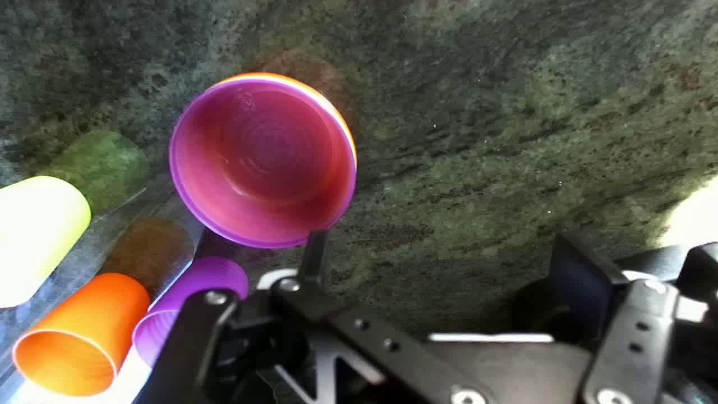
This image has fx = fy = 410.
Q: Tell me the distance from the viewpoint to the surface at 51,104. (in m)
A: 0.309 m
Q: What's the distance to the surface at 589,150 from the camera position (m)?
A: 0.328 m
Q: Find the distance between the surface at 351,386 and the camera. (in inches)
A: 3.9 in
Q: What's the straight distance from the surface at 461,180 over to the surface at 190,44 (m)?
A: 0.229 m
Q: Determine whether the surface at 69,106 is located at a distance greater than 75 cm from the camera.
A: no
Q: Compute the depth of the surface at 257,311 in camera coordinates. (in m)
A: 0.112 m
